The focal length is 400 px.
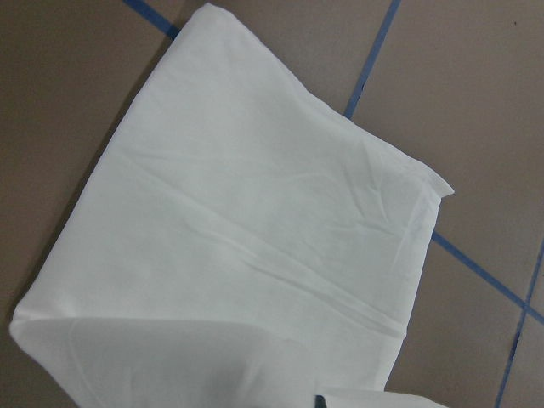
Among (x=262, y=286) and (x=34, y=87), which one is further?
(x=262, y=286)

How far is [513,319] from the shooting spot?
0.534 m

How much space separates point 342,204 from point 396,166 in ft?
0.272

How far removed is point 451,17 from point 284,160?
0.976 ft

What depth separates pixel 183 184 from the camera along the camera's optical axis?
302mm

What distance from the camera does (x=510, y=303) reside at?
53.0cm

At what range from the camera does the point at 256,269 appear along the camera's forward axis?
33.4cm

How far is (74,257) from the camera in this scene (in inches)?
10.54

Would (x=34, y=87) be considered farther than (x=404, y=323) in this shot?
No

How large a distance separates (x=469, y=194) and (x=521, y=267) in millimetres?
153

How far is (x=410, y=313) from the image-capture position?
42.7cm

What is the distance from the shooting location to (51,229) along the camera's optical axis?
0.865ft

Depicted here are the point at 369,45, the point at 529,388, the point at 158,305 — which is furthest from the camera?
the point at 529,388

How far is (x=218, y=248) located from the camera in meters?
0.317

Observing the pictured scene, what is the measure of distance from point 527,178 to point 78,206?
56.5cm

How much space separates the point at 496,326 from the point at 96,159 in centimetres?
51.5

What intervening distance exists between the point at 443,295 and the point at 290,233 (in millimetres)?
229

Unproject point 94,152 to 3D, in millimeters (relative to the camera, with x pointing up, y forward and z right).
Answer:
(38, 277, -125)

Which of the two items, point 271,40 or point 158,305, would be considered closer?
point 158,305

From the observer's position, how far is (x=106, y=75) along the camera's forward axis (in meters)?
0.281

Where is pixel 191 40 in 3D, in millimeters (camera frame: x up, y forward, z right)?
(129, 306, -63)

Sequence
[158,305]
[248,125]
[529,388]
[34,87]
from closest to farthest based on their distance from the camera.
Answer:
1. [34,87]
2. [158,305]
3. [248,125]
4. [529,388]

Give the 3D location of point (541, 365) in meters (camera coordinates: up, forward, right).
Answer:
(-0.232, 0.570, 0.390)
